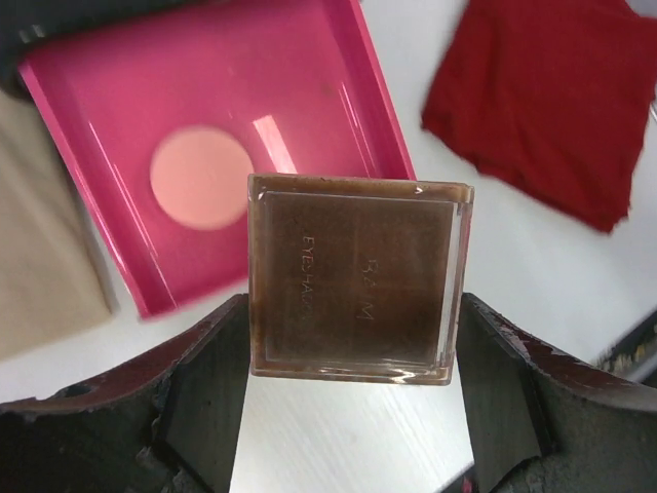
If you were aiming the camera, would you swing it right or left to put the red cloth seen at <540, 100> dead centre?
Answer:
right
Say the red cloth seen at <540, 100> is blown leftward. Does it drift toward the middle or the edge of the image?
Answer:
the middle
